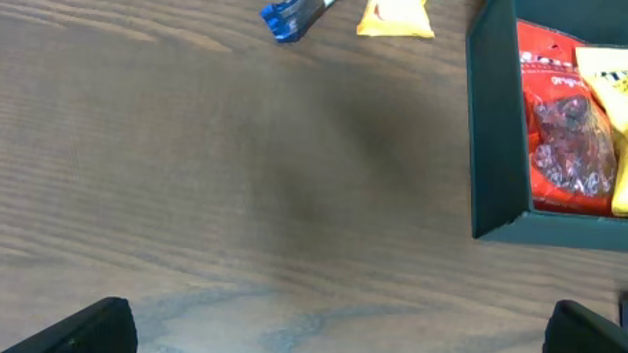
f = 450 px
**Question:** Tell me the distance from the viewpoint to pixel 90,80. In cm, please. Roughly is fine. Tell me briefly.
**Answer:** I'd estimate 36 cm.

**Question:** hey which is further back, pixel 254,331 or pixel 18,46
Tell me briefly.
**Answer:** Pixel 18,46 sits farther back.

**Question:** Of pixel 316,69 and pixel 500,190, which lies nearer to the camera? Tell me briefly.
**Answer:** Pixel 500,190 is closest.

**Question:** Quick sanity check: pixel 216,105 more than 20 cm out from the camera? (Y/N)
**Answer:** Y

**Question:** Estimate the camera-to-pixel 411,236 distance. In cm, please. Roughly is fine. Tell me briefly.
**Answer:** It's 32 cm away.

